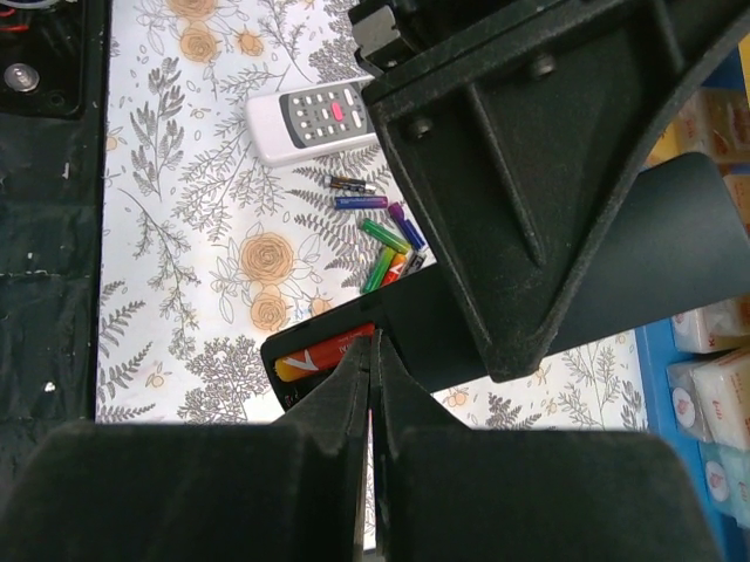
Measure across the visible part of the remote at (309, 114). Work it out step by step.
True size ≈ 5.3 cm
Edges: (305, 89), (318, 155)
Size in the image = √((318 - 305)² + (155 - 89)²) = 67 px
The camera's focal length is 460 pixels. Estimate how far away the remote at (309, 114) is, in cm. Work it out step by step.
Distance = focal length × true size / size in the image = 460 × 5.3 / 67 = 36.4 cm
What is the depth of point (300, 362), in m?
0.16
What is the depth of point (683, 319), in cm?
42.0
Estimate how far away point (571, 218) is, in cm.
11.1
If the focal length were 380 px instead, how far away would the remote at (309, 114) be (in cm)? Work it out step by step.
Distance = focal length × true size / size in the image = 380 × 5.3 / 67 = 30.1 cm
